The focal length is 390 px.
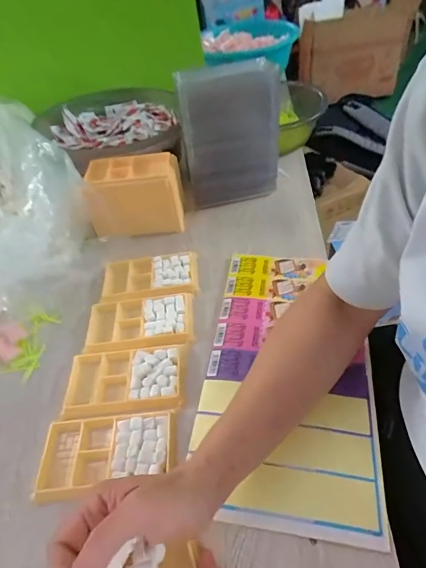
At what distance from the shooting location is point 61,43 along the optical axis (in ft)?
1.947

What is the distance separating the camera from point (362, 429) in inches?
15.70

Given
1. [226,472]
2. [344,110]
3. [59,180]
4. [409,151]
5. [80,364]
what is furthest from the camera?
[344,110]

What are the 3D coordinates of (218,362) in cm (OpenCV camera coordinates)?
(0.7, 8.8, 43.4)

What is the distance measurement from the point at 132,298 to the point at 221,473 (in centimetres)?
29.0

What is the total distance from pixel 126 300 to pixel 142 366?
0.117 m

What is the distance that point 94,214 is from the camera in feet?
1.922

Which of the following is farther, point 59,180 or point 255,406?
point 59,180

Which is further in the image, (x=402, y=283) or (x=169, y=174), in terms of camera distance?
(x=169, y=174)

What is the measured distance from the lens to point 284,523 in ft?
1.052

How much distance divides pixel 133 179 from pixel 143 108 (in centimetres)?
32.1

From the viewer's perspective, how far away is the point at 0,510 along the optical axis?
0.362 m

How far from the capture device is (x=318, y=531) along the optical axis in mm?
315

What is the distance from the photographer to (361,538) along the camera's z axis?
309mm

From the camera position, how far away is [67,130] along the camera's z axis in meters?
0.773

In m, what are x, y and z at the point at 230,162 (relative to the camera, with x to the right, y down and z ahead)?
(0.028, -0.193, 0.612)

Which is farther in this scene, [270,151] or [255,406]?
[270,151]

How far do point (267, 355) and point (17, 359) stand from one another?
1.066ft

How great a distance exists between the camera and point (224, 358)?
438 millimetres

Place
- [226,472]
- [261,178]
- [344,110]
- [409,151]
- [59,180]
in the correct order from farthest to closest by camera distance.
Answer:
[344,110]
[261,178]
[59,180]
[226,472]
[409,151]

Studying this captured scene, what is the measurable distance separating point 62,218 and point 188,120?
0.761 feet

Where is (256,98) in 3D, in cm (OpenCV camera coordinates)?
(6.7, -28.4, 59.4)

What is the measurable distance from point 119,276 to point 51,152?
216 mm
